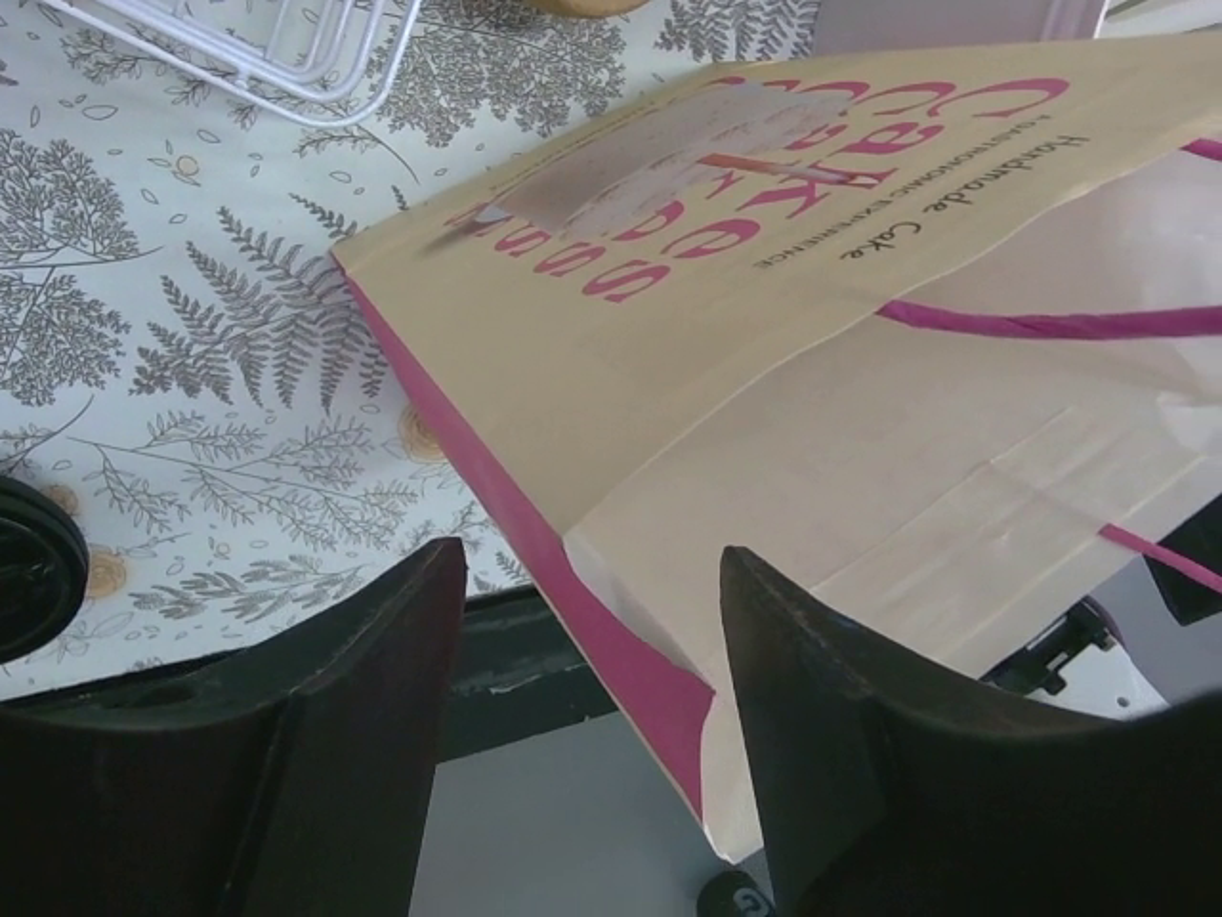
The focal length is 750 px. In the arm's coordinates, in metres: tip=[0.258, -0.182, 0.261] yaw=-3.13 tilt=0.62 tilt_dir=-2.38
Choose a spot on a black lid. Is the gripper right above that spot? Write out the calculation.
Black lid: pixel (44, 554)
Going straight down, the gripper lands at: (348, 290)
Offset right in the image ≈ -0.142 m
Offset up in the image ≈ -0.088 m
Image right, in the arm's axes = (cos(yaw), sin(yaw)) = (cos(-3.13), sin(-3.13)) = (-1.000, -0.012)
Image up, in the arm's axes = (-sin(yaw), cos(yaw)) = (0.012, -1.000)
Move = offset right × image right + offset up × image up = -0.142 × (-1.000, -0.012) + (-0.088) × (0.012, -1.000) = (0.141, 0.090) m
New position = tip + move = (0.258, -0.182) + (0.141, 0.090) = (0.399, -0.092) m
Distance to move = √(0.141² + 0.090²) = 0.167 m
Lined up (within 0.02 m)? 0.167 ≥ 0.02, so no
